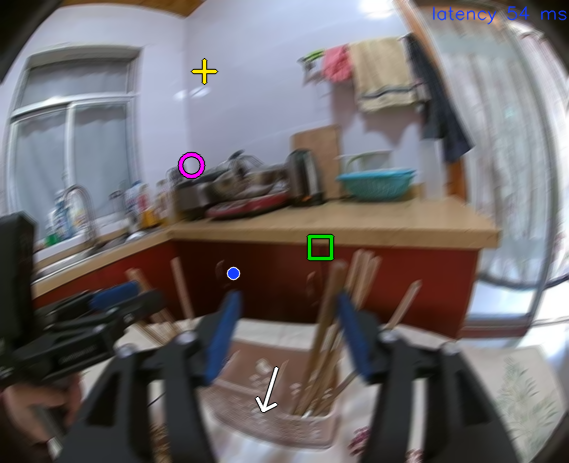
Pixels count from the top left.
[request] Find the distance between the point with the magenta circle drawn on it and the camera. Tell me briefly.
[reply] Close to 156 cm.
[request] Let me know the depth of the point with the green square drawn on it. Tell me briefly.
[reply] Estimated at 52 cm.
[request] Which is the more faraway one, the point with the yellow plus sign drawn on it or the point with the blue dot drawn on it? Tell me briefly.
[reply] That's the point with the yellow plus sign drawn on it.
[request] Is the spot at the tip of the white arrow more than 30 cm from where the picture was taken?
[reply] nope
